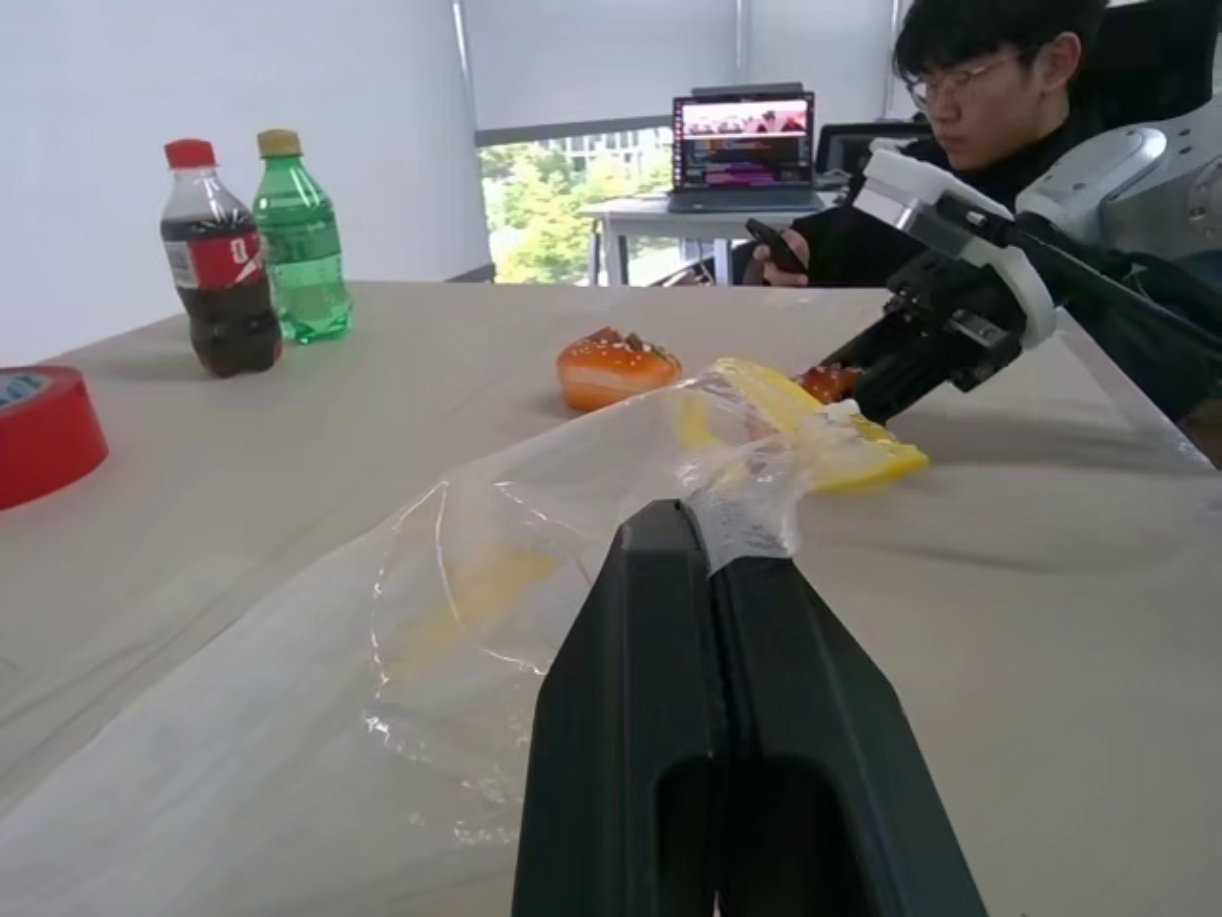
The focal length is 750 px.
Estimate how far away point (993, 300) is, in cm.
30.4
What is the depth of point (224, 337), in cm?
52.5
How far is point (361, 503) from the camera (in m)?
0.355
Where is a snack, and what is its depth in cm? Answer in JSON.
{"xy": [608, 367], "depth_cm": 42.4}
